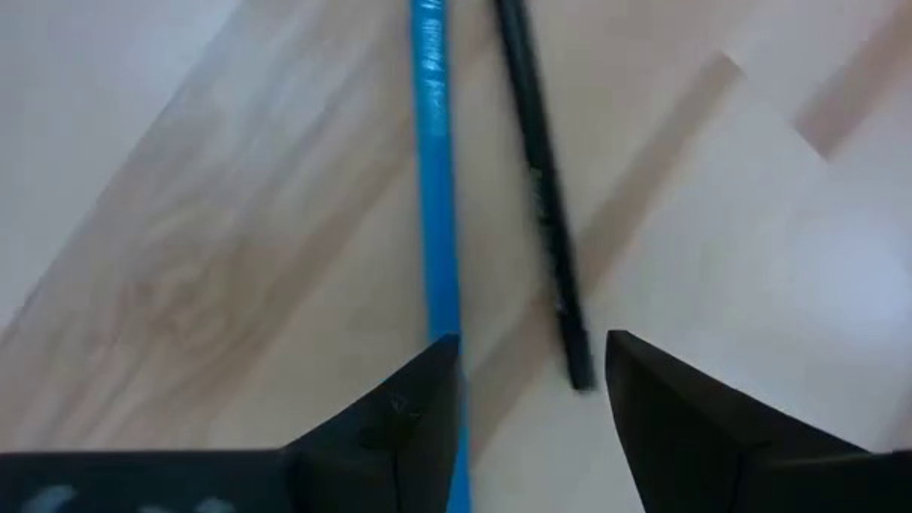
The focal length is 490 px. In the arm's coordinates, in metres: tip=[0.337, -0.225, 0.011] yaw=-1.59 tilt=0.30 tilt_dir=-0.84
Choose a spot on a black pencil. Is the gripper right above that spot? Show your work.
Black pencil: at (541, 190)
Going straight down, the gripper lands at: (515, 336)
Offset right in the picture ≈ 0.005 m
Offset up in the picture ≈ 0.036 m
Picture right, in the arm's axes = (cos(yaw), sin(yaw)) = (cos(-1.59), sin(-1.59)) = (-0.019, -1.000)
Picture up, in the arm's axes = (-sin(yaw), cos(yaw)) = (1.000, -0.019)
Move = offset right * picture right + offset up * picture up = 0.005 * (-0.019, -1.000) + 0.036 * (1.000, -0.019) = (0.036, -0.006) m
Goal = tip + move = (0.337, -0.225) + (0.036, -0.006) = (0.373, -0.231) m
Length of the move = sqrt(0.036^2 + (-0.006)^2) = 0.036 m
Lined up (within 0.02 m)? 0.036 >= 0.02, so no
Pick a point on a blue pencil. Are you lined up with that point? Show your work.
Blue pencil: at (434, 174)
Going straight down, the gripper lands at: (515, 336)
Offset right in the picture ≈ -0.021 m
Offset up in the picture ≈ 0.040 m
Picture right, in the arm's axes = (cos(yaw), sin(yaw)) = (cos(-1.59), sin(-1.59)) = (-0.019, -1.000)
Picture up, in the arm's axes = (-sin(yaw), cos(yaw)) = (1.000, -0.019)
Move = offset right * picture right + offset up * picture up = -0.021 * (-0.019, -1.000) + 0.040 * (1.000, -0.019) = (0.040, 0.020) m
Goal = tip + move = (0.337, -0.225) + (0.040, 0.020) = (0.377, -0.205) m
Length of the move = sqrt(0.040^2 + 0.020^2) = 0.045 m
Lined up (within 0.02 m)? 0.045 >= 0.02, so no
